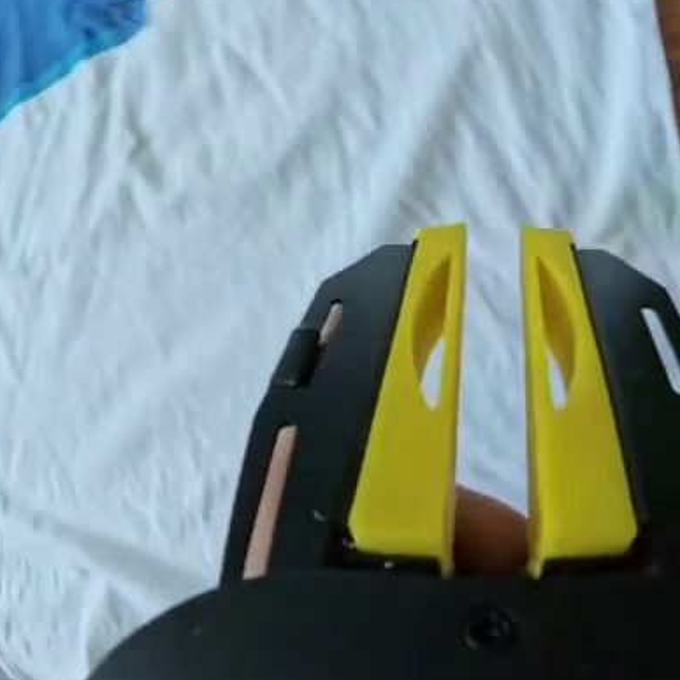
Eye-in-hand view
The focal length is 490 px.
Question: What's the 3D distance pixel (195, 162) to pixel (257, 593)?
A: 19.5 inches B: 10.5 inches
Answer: B

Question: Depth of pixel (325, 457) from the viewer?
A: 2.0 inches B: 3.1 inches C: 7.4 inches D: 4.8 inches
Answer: B

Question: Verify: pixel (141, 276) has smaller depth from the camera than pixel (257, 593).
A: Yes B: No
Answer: B

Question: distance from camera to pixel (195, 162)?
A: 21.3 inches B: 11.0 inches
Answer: B

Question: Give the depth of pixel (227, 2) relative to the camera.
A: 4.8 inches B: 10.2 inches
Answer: B

